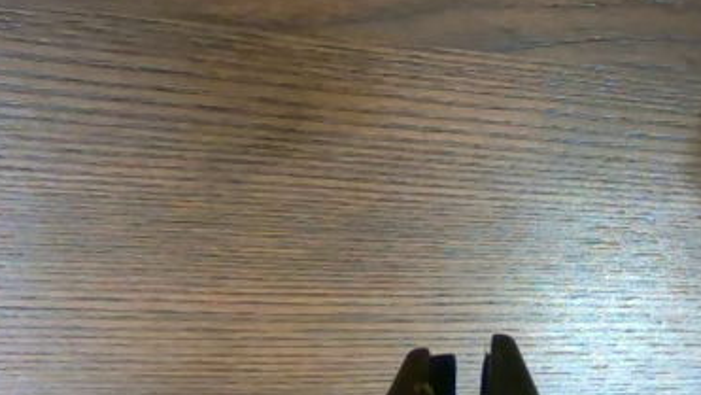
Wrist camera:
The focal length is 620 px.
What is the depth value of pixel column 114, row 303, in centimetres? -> From the lens, pixel column 114, row 303 is about 13.0 cm away.
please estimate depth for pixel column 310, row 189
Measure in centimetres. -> The z-distance from the camera to pixel column 310, row 189 is 12.0 cm.
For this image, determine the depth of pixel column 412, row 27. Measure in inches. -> The z-distance from the camera to pixel column 412, row 27 is 4.2 in.
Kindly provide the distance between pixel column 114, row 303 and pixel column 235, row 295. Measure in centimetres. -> Going straight from pixel column 114, row 303 to pixel column 235, row 295 covers 2.3 cm.
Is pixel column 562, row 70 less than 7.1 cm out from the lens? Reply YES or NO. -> NO
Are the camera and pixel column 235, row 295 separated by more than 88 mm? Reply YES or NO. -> YES
